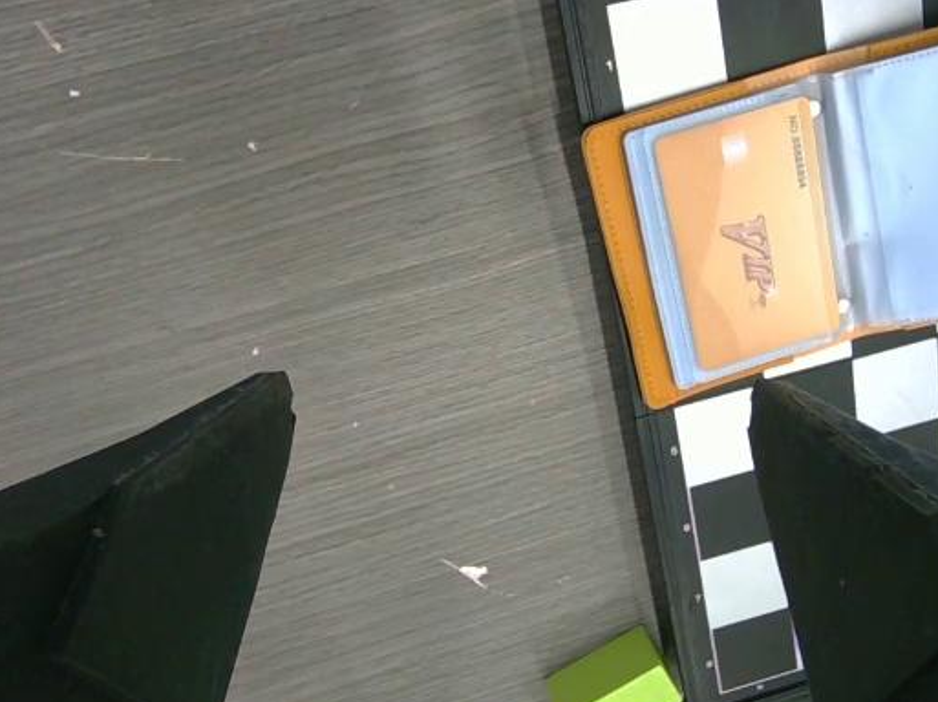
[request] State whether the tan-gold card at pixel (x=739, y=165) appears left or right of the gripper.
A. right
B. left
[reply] A. right
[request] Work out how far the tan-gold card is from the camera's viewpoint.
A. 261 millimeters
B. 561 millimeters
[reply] A. 261 millimeters
